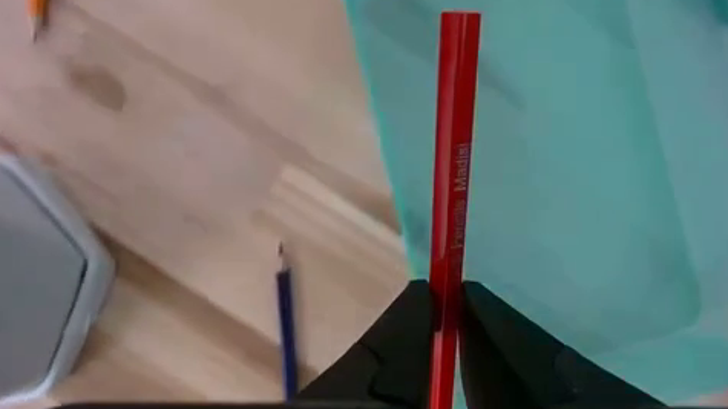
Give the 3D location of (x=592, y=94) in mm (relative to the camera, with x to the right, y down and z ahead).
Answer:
(140, -68, 295)

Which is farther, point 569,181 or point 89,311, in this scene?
point 569,181

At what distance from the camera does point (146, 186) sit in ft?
0.941

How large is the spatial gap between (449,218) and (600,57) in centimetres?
25.9

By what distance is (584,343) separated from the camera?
11.14 inches

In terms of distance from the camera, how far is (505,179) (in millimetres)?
290

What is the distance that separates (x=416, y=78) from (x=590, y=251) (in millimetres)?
148

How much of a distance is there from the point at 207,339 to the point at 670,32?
0.335m

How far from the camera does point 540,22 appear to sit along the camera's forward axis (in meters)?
0.299

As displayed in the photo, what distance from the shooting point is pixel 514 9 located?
29.9cm

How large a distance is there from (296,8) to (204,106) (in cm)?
7.8

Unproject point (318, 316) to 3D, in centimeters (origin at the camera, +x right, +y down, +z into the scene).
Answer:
(-2.5, 6.3, 28.2)

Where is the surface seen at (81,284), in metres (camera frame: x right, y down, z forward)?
(-0.139, 0.040, 0.257)

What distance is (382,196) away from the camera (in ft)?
0.948

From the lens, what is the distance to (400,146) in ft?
0.956

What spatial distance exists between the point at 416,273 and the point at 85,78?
0.705 feet

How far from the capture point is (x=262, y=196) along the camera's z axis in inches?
11.32

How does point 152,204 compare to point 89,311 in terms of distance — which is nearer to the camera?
point 89,311

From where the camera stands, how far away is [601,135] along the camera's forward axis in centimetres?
29.3

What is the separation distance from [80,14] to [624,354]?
0.371 m
